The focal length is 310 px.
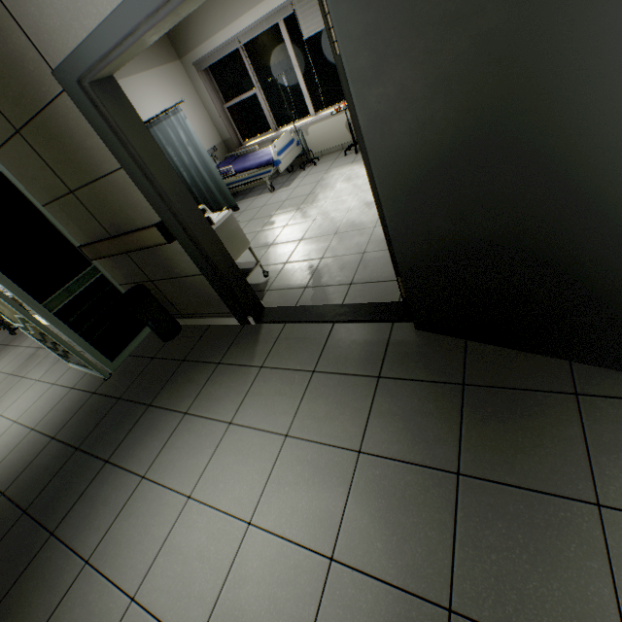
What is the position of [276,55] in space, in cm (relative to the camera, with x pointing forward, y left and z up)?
(589, 65, 483)

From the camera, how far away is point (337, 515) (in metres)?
1.55

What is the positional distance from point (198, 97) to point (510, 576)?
8.60 m

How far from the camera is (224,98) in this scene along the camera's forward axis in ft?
22.3

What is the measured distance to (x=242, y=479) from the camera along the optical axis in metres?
1.89

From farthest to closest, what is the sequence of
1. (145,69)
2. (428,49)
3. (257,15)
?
(145,69) → (257,15) → (428,49)

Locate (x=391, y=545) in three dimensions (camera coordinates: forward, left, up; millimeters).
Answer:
(1379, -355, -1041)

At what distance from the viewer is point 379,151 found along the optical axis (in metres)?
1.42

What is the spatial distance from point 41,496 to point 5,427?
5.48ft

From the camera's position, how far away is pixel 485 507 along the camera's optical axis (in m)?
1.35

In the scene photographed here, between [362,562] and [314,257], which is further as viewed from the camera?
[314,257]

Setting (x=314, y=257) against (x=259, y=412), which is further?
(x=314, y=257)

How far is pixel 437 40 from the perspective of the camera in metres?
1.03

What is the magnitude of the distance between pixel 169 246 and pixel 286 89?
5.31 m

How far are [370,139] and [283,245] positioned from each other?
9.26 feet

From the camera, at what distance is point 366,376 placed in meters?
2.09

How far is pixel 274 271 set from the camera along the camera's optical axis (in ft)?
12.1

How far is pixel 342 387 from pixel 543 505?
1.15m

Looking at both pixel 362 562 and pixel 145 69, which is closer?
pixel 362 562

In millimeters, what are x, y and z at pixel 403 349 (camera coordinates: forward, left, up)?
(2133, -637, -263)

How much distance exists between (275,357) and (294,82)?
599cm

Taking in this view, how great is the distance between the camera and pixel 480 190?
128cm

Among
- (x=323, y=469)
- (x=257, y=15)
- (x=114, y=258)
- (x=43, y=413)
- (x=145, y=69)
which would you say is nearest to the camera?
(x=323, y=469)
